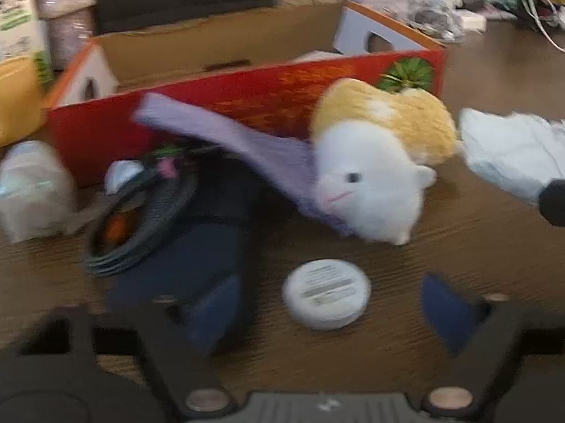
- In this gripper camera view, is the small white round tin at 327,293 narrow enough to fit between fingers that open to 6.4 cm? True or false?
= True
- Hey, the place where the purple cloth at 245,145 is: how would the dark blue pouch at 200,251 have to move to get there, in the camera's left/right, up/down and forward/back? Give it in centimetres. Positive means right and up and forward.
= [1.8, 5.5, 2.9]
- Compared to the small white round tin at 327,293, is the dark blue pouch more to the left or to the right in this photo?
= left
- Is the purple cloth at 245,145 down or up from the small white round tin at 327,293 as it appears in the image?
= up
